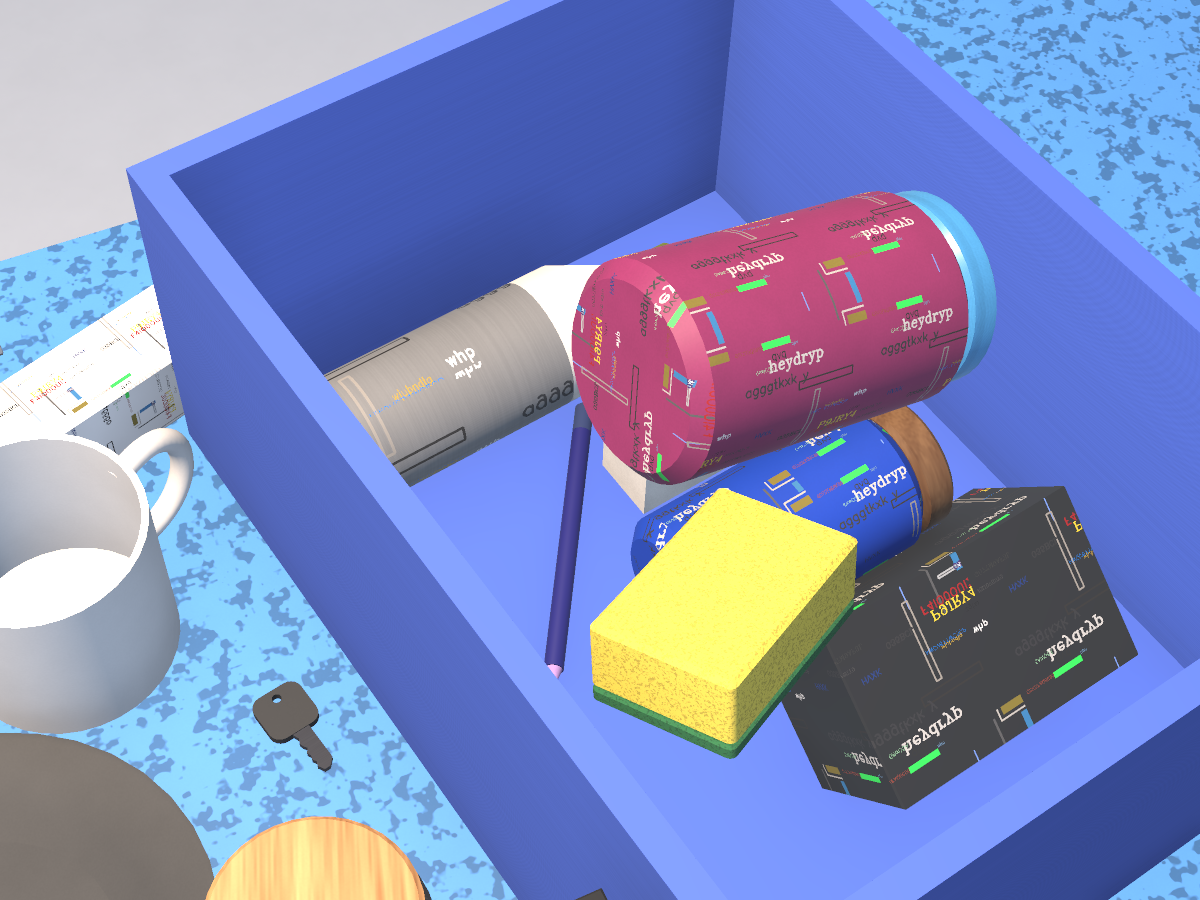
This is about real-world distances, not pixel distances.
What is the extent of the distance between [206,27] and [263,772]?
4.521 feet

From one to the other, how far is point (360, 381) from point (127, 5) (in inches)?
52.67

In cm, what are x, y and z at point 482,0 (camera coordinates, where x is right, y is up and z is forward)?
(-12.2, 46.8, 206.1)

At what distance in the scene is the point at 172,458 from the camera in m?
0.83

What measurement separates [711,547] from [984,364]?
229 millimetres

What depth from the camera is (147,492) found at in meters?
0.88

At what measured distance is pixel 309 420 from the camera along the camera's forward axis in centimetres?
69.7

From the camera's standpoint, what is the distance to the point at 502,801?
28.17 inches

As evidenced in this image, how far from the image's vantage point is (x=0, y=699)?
789mm

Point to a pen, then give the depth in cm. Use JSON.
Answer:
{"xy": [568, 542], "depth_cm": 85.2}

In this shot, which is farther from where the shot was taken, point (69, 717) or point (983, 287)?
point (69, 717)

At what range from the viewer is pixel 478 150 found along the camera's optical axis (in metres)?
0.86

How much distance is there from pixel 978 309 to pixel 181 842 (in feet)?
1.19

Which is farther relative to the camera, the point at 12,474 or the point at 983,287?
the point at 12,474

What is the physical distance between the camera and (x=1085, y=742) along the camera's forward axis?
62.2cm

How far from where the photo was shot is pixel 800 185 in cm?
91.6

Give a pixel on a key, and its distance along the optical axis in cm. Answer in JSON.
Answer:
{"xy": [292, 720], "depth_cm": 80.7}

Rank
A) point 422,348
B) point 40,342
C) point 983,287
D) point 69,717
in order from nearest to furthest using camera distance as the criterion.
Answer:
point 983,287 → point 69,717 → point 422,348 → point 40,342

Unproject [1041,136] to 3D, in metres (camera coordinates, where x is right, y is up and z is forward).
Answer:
(0.228, 0.162, 1.022)
